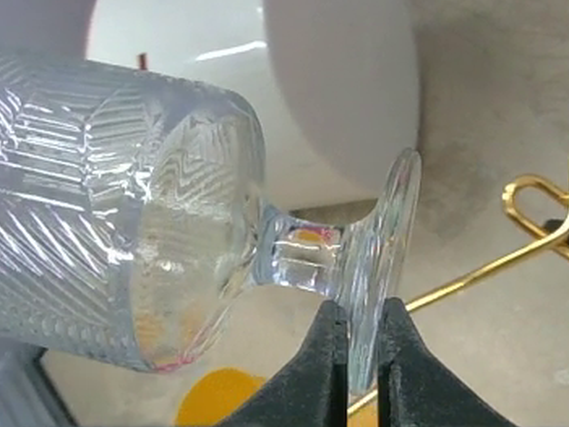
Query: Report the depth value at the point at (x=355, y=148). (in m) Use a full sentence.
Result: The z-distance from the camera to the point at (x=355, y=148) is 0.479 meters.
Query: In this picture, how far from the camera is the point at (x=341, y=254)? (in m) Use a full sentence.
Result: The camera sees the point at (x=341, y=254) at a depth of 0.136 meters.
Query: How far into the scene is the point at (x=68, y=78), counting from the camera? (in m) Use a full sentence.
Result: Along the camera's viewing axis, the point at (x=68, y=78) is 0.138 meters out.
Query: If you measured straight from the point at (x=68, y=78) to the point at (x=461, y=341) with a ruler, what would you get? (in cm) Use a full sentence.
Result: Between the point at (x=68, y=78) and the point at (x=461, y=341), the distance is 43.2 centimeters.
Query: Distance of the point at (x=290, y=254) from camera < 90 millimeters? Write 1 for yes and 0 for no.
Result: 0
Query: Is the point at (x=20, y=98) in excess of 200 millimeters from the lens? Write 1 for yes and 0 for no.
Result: 0
